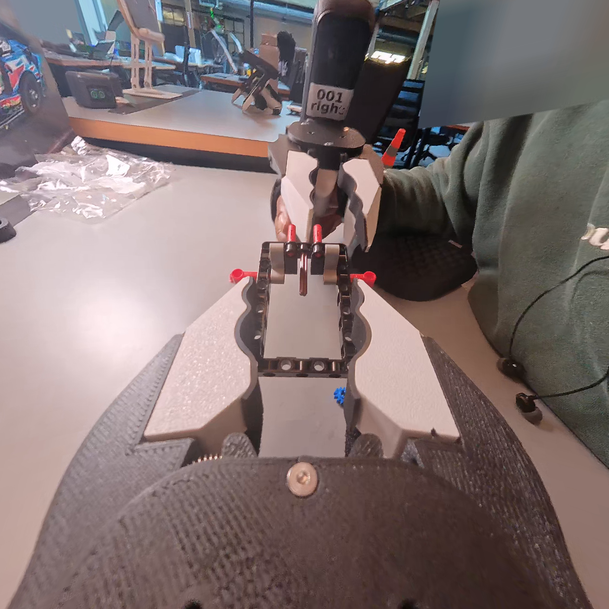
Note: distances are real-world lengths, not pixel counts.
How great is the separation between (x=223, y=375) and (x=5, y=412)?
19.3 centimetres

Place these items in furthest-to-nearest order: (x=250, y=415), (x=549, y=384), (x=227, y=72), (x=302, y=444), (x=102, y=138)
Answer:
1. (x=227, y=72)
2. (x=102, y=138)
3. (x=549, y=384)
4. (x=302, y=444)
5. (x=250, y=415)

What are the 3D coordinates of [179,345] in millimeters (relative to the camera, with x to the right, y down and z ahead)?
(-43, 14, 87)

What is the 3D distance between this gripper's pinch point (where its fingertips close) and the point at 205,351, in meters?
0.08

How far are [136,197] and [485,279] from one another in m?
0.52

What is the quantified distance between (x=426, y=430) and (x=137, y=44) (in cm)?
124.4

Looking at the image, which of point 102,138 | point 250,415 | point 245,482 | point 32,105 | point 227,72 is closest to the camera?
point 245,482

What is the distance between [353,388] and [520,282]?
25.3 centimetres

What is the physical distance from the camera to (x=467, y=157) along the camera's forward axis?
33.4 centimetres

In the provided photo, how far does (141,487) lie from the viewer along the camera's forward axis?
5.2 centimetres

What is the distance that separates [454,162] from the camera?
0.35 m

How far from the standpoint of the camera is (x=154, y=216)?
379mm

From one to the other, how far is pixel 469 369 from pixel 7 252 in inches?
19.34

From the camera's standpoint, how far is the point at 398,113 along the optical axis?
8.638 ft

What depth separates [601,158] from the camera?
191 mm

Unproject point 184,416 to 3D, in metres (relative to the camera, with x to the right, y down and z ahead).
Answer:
(-0.031, 0.029, 0.065)

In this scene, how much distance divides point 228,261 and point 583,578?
14.41 inches

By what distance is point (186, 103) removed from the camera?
2.806 feet

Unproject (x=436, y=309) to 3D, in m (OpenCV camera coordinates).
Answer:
(0.155, 0.006, 0.299)

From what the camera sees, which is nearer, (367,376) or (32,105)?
(367,376)

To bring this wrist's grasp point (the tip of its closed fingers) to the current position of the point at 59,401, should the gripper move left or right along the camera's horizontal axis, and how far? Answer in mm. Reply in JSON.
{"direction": "left", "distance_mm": 164}

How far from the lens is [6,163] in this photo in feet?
1.26

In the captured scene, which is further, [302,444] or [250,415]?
[302,444]

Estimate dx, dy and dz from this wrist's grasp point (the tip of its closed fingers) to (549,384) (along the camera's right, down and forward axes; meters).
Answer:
(0.203, 0.081, 0.059)

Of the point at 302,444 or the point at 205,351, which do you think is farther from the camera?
the point at 302,444

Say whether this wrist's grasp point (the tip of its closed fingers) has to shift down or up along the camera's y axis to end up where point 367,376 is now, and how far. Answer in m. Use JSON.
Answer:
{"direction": "down", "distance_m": 0.036}

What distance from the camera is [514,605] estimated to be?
37mm
